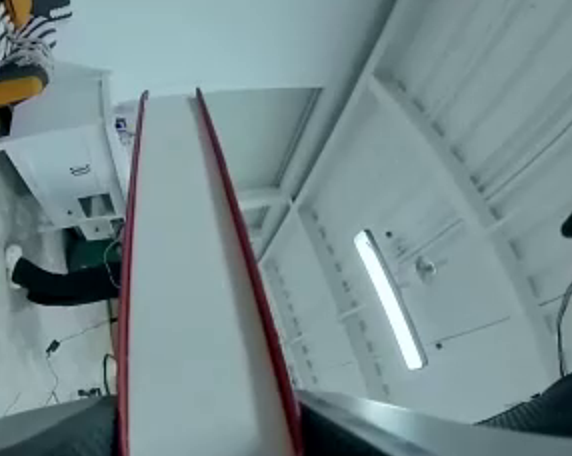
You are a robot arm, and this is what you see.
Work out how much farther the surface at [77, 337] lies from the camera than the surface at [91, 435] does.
2.16 m
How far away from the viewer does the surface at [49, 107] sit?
1.32 m
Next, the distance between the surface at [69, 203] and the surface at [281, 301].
3.76 m
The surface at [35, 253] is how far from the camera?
1.70 m
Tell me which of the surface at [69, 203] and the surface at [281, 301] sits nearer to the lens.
the surface at [69, 203]
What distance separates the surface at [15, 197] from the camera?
1.50 m
